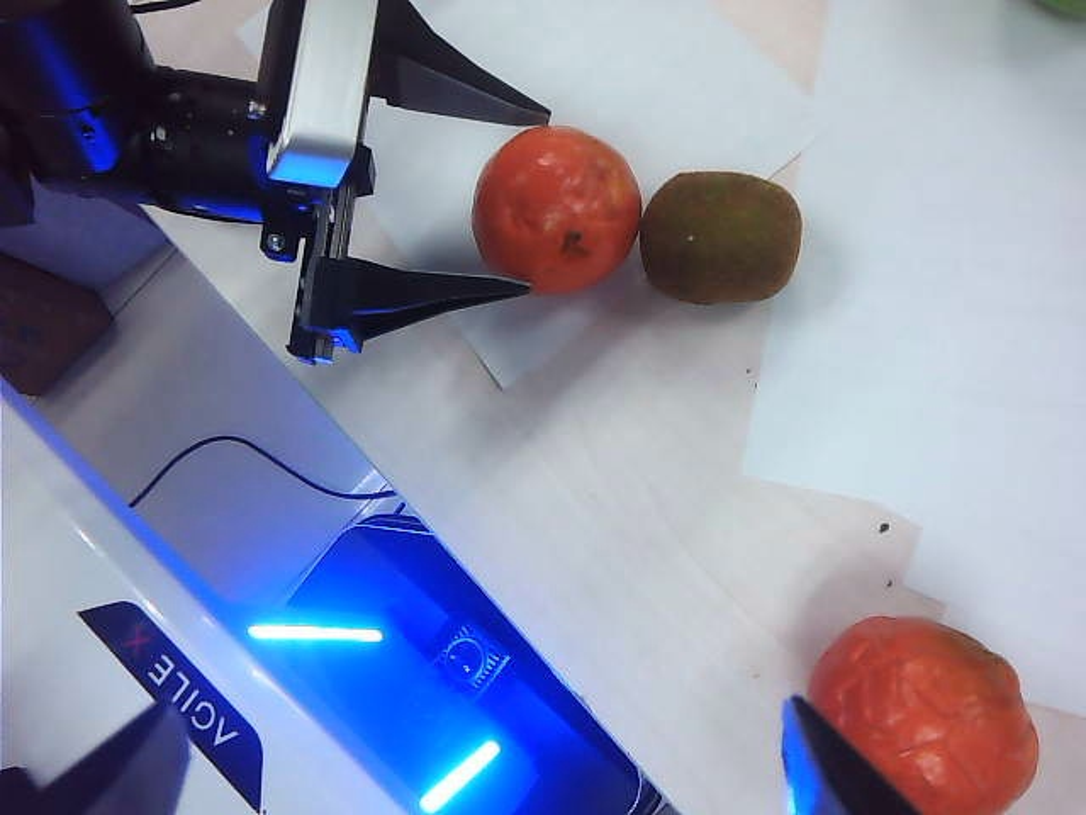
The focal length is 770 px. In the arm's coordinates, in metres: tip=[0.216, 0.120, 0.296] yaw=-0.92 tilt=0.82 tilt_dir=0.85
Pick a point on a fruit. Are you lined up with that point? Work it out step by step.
Fruit: at (555, 207)
Where the gripper would land if lowered straight down: (666, 631)
Error right in the image: about -0.036 m
Error up in the image: about 0.174 m
Image right, in the arm's axes = (cos(yaw), sin(yaw)) = (cos(-0.92), sin(-0.92)) = (0.606, -0.796)
Image up, in the arm's axes = (-sin(yaw), cos(yaw)) = (0.796, 0.606)
Move = error right * image right + error up * image up = -0.036 * (0.606, -0.796) + 0.174 * (0.796, 0.606) = (0.117, 0.134) m
Target = tip + move = (0.216, 0.120) + (0.117, 0.134) = (0.333, 0.254) m
Distance to move = sqrt(0.117^2 + 0.134^2) = 0.178 m
Lined up (within 0.02 m)? 0.178 >= 0.02, so no
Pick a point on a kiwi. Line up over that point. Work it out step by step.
Kiwi: at (722, 235)
Where the gripper would land if lowered straight down: (666, 631)
Error right in the image: about 0.032 m
Error up in the image: about 0.168 m
Image right, in the arm's axes = (cos(yaw), sin(yaw)) = (cos(-0.92), sin(-0.92)) = (0.606, -0.796)
Image up, in the arm's axes = (-sin(yaw), cos(yaw)) = (0.796, 0.606)
Move = error right * image right + error up * image up = 0.032 * (0.606, -0.796) + 0.168 * (0.796, 0.606) = (0.153, 0.076) m
Target = tip + move = (0.216, 0.120) + (0.153, 0.076) = (0.369, 0.196) m
Distance to move = sqrt(0.153^2 + 0.076^2) = 0.171 m
Lined up already (within 0.02 m)? 0.171 >= 0.02, so no
